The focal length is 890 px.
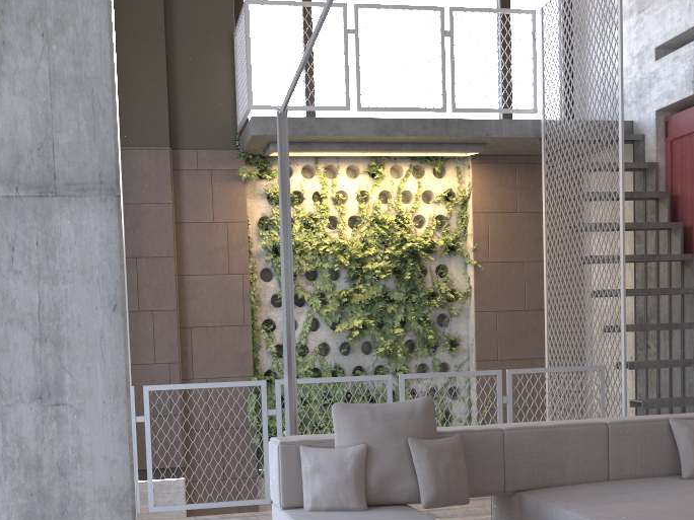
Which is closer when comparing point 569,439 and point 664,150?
point 569,439

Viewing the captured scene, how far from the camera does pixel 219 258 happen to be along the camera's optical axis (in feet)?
28.4

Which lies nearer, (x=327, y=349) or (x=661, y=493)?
(x=661, y=493)

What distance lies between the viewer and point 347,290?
8.92 meters

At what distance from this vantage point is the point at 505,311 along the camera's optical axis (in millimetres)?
9272

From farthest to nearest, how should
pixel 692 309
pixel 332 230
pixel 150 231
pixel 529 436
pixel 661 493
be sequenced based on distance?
1. pixel 332 230
2. pixel 150 231
3. pixel 692 309
4. pixel 529 436
5. pixel 661 493

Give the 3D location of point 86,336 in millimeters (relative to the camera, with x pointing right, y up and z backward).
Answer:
(-455, -131, -1533)

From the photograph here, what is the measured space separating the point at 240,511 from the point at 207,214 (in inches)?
115

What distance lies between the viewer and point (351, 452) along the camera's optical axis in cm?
439

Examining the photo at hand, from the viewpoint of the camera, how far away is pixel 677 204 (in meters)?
8.33

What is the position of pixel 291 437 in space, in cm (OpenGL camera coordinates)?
(-30, -96, -475)

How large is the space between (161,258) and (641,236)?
4531 millimetres

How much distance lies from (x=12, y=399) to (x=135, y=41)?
7.54 m

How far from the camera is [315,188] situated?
909cm

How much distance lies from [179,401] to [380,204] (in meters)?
2.86

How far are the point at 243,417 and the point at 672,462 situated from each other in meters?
4.59

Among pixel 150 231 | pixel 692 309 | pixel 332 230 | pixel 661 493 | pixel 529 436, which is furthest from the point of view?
pixel 332 230

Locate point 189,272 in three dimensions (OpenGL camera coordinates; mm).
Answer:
(-1521, -117, -8584)

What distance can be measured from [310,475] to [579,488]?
1.48 meters

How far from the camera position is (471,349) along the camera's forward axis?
9271mm

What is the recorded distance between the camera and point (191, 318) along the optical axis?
855 cm

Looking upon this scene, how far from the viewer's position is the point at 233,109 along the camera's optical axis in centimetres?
884

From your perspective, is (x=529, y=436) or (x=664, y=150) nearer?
(x=529, y=436)
